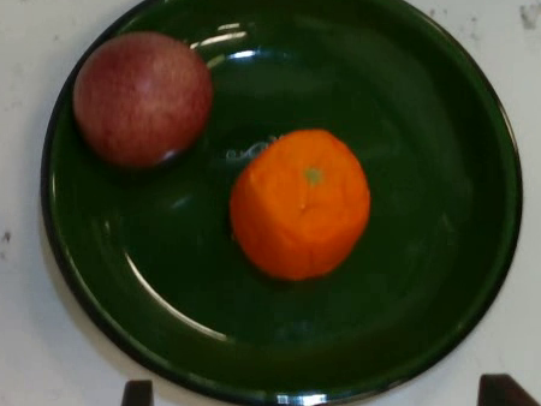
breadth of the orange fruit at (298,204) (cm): 6.9
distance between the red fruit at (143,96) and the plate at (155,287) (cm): 9.1
